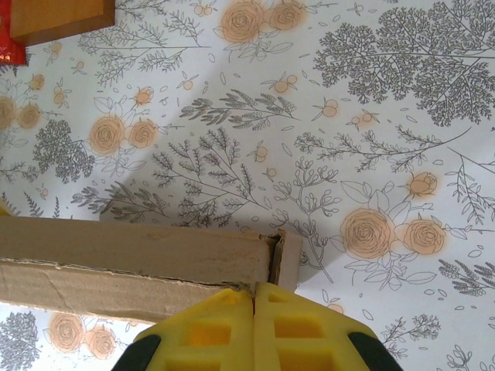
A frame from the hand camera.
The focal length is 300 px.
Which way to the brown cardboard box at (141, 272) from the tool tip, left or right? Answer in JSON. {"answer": "left"}
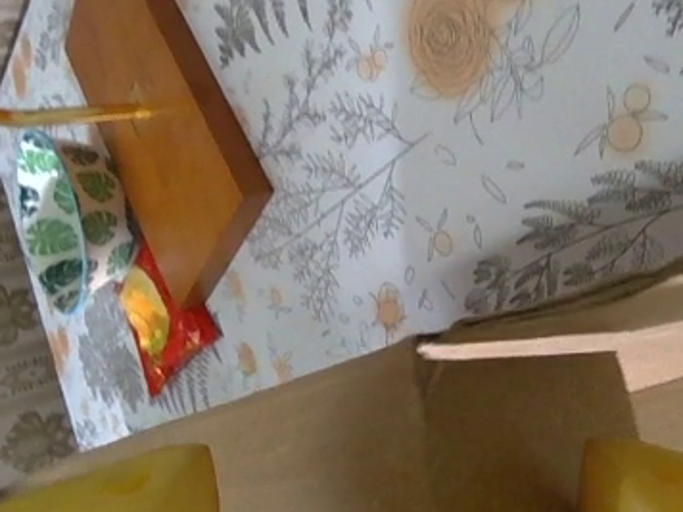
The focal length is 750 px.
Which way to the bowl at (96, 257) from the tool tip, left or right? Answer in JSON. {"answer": "left"}
